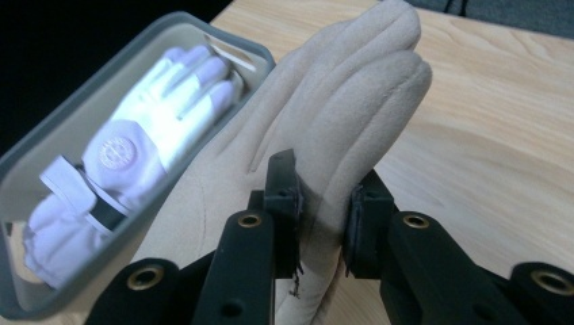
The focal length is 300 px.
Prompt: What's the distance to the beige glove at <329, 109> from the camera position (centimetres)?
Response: 8.4 cm.

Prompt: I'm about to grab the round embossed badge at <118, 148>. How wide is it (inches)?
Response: 1.1 in.

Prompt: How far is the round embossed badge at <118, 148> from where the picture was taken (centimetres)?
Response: 25.9 cm.

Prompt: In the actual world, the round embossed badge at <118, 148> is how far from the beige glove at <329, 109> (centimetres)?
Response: 23.8 cm.

